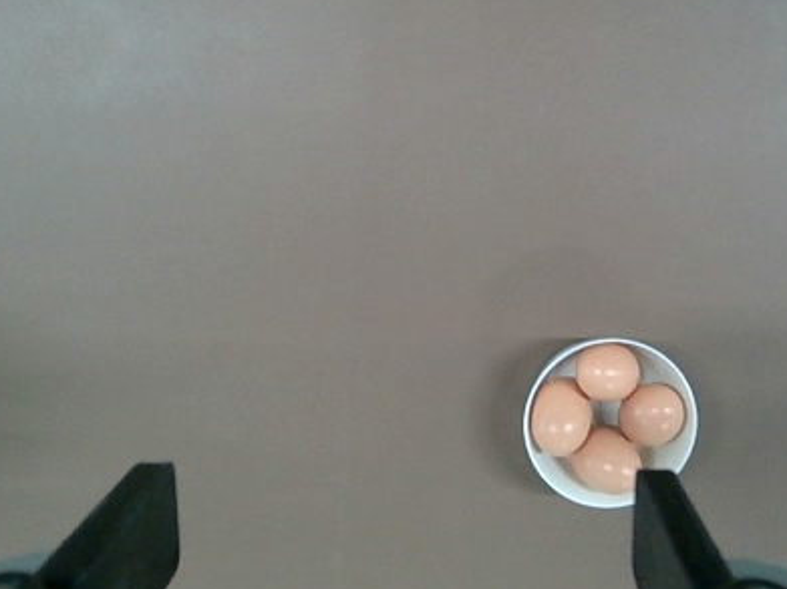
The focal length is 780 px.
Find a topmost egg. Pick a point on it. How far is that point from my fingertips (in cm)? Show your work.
Where the fingertips would meet: pixel (412, 485), depth ≈ 16.4 cm
Topmost egg: pixel (608, 370), depth ≈ 52.2 cm
Forward = object depth − fingertip depth = 52.2 − 16.4 = 35.8 cm
Right of the fingertips ≈ 10.8 cm
Down from the fingertips ≈ 5.3 cm
Distance = √(forward² + right² + down²) = √(35.8² + 10.8² + 5.3²) = 37.8 cm
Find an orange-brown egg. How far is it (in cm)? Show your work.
Position in the image: (564, 411)
Edge pixels: (562, 378), (562, 455)
Size in the image = 455 − 378 = 77 px
Actual size ≈ 5.0 cm
Depth = focal length × actual size ÷ size in the image = 780 × 5.0 ÷ 77 = 50.6 cm
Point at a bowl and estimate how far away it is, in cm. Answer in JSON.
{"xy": [671, 455], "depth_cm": 53.8}
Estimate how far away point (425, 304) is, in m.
0.56
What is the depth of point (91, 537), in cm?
12.1
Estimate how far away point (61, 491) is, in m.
0.57
